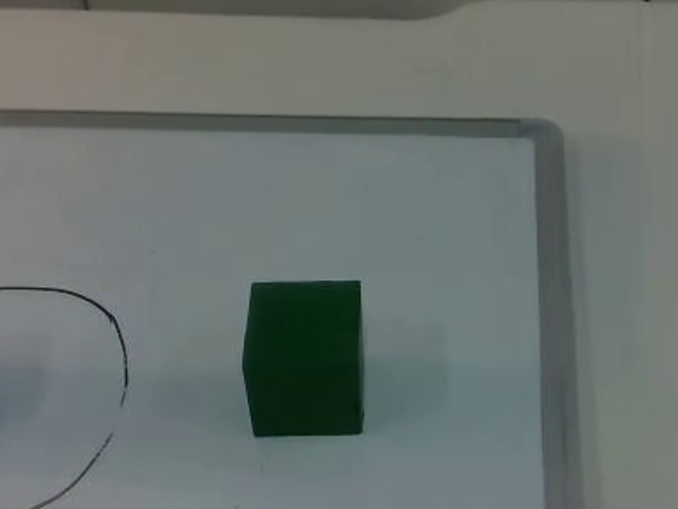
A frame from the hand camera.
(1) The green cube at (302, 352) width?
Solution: 4.9 centimetres
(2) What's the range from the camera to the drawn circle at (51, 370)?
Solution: 50.3 centimetres
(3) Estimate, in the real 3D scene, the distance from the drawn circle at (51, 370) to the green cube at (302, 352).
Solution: 14.1 centimetres
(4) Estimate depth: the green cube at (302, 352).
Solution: 43.6 centimetres
